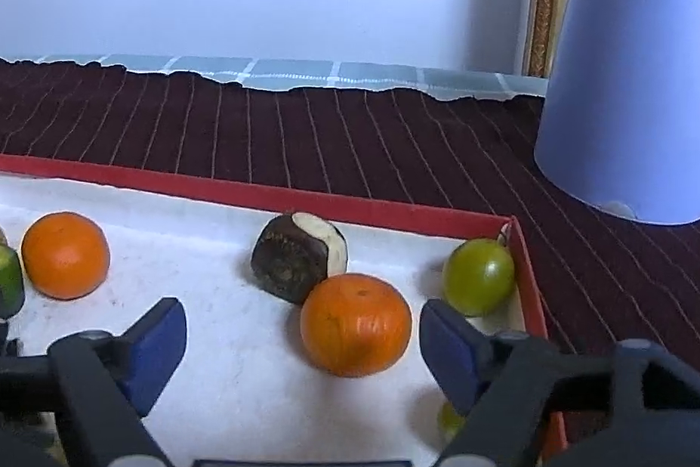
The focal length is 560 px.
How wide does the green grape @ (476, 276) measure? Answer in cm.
approx. 3.3 cm
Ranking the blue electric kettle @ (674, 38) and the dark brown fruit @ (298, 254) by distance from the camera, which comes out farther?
the blue electric kettle
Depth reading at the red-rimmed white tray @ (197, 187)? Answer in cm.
approx. 28.6 cm
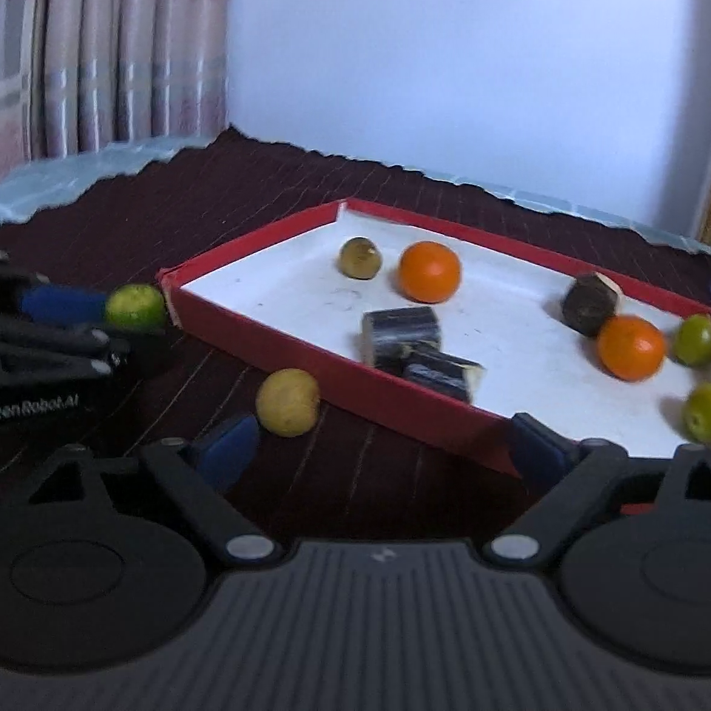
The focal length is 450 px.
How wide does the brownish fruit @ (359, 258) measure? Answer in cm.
approx. 3.1 cm
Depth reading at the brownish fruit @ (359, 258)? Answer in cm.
approx. 30.9 cm
